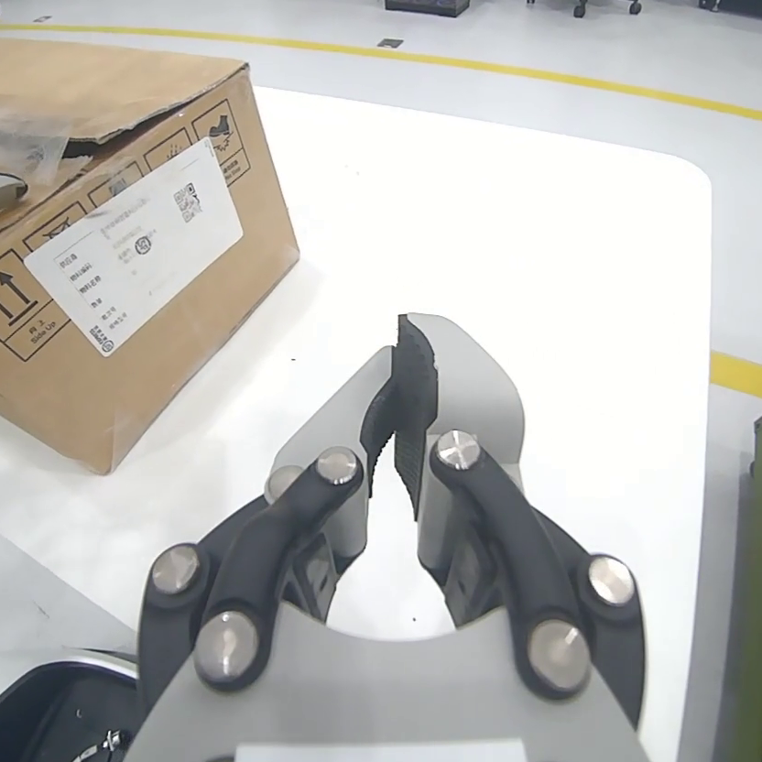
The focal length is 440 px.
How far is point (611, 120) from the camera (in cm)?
172.9
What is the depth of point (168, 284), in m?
0.286
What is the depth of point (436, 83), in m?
1.953
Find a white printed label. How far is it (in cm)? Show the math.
Pixel: (124, 260)
Edges: (63, 309), (225, 180)
Size in the image = √((225 - 63)² + (309 - 180)²) = 207 px
Real size ≈ 12.8 cm
Depth = focal length · real size / size in the image = 440 · 12.8 / 207 = 27.2 cm
